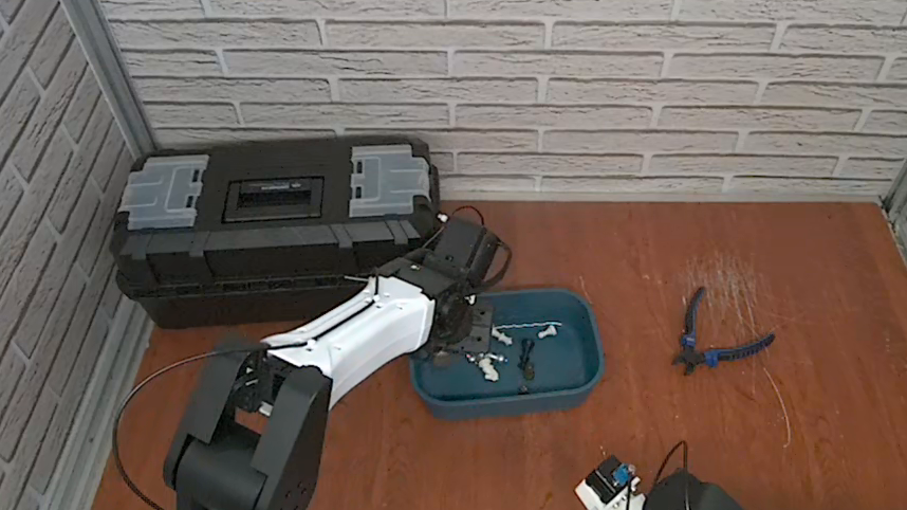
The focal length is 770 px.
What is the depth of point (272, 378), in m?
0.56
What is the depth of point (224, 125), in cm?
116.0
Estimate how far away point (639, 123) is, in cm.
116.4
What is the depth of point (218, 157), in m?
1.03
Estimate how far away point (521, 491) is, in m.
0.92
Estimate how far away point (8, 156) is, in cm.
86.2
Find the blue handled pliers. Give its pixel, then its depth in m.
(689, 357), 1.032 m
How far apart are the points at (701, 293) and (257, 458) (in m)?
0.74
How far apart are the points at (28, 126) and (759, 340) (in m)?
0.97
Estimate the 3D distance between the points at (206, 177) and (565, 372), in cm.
54.0
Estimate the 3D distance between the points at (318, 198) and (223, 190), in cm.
12.6
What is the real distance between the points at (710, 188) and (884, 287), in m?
0.30
